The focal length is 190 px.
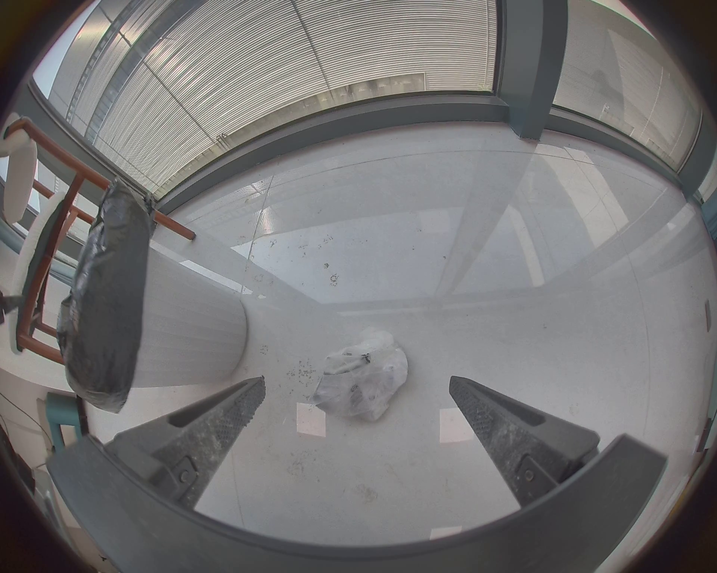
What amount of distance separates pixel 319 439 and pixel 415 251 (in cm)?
30.7

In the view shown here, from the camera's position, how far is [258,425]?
252 millimetres

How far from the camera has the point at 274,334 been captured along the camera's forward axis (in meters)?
0.298

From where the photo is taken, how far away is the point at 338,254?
0.315m

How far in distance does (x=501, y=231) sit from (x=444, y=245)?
0.102 meters

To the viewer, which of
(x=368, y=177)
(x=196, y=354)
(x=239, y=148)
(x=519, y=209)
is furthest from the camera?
(x=239, y=148)

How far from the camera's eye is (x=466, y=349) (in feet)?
0.726

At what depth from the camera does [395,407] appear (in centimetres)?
22.0

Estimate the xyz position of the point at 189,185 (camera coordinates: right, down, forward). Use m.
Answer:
(-0.629, -0.381, 0.530)

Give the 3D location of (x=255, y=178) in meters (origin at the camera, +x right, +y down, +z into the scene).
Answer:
(-0.296, -0.319, 0.479)

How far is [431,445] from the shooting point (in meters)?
0.192

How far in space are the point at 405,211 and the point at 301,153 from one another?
0.368 m

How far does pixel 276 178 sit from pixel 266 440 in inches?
22.58

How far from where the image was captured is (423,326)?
0.806ft

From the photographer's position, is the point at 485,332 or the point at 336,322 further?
the point at 336,322

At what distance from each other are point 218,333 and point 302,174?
394mm

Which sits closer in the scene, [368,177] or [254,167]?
[368,177]

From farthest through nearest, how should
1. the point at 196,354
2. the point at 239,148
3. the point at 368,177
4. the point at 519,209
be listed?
the point at 239,148 > the point at 368,177 > the point at 519,209 > the point at 196,354

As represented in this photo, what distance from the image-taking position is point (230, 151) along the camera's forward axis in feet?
1.683

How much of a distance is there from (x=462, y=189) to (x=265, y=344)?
43.3 centimetres

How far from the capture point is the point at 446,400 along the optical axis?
208 millimetres

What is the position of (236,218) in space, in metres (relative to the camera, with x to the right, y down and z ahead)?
(-0.312, -0.177, 0.434)

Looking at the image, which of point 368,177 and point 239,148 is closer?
point 368,177
